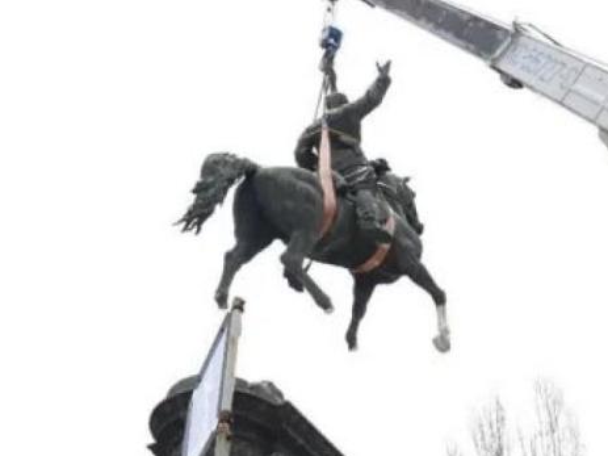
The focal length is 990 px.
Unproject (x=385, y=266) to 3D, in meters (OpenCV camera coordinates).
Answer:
(0.64, 0.30, 7.83)

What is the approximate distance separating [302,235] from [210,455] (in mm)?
2416

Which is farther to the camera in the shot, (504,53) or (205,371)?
(504,53)

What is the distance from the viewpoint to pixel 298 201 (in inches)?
280

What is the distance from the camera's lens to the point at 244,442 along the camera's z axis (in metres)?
5.26

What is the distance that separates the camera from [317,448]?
5.53 metres

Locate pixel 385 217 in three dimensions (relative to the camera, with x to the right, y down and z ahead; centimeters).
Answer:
(62, -8, 759)

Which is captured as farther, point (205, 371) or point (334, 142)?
point (334, 142)

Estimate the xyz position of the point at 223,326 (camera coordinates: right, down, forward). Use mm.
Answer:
(-298, 367, 3670)

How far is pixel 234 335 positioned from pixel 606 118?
22.3 ft

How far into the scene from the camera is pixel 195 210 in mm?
6739

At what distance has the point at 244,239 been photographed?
741cm

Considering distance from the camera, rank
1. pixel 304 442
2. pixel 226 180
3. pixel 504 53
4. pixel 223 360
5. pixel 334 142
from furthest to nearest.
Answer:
1. pixel 504 53
2. pixel 334 142
3. pixel 226 180
4. pixel 304 442
5. pixel 223 360

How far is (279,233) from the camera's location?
7.43m

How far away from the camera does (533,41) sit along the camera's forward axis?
11.2 m

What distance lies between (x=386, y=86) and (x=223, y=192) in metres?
2.35

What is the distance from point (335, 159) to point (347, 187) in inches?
22.7

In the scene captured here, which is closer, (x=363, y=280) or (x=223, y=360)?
(x=223, y=360)

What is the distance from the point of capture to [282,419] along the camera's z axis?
5349 millimetres

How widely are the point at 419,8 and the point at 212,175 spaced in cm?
798

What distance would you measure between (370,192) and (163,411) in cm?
295

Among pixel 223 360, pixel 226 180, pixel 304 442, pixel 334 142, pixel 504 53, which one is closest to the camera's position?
pixel 223 360

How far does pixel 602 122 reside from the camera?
31.2 feet
